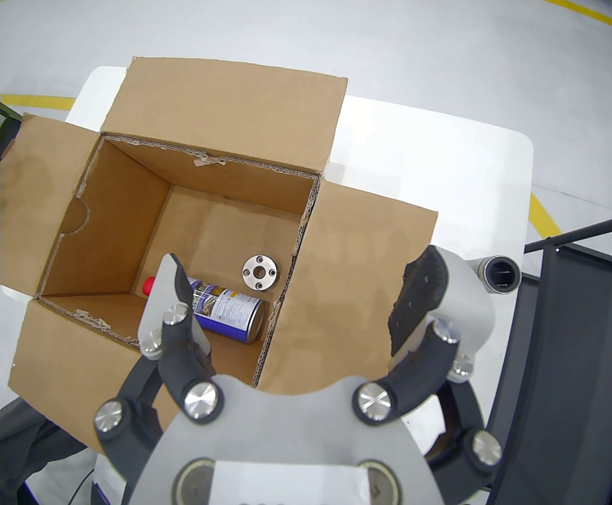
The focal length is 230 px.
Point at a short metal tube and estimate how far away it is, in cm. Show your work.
Location: (497, 273)
Edges: (487, 257), (512, 291)
Apparent size = sqrt((512 - 487)^2 + (291 - 257)^2) = 42 px
Physical size ≈ 5.6 cm
Distance from the camera = focal length * physical size / apparent size = 230 * 5.6 / 42 = 30.7 cm
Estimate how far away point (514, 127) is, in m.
1.06
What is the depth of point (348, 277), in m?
0.23
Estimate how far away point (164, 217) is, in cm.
42.1
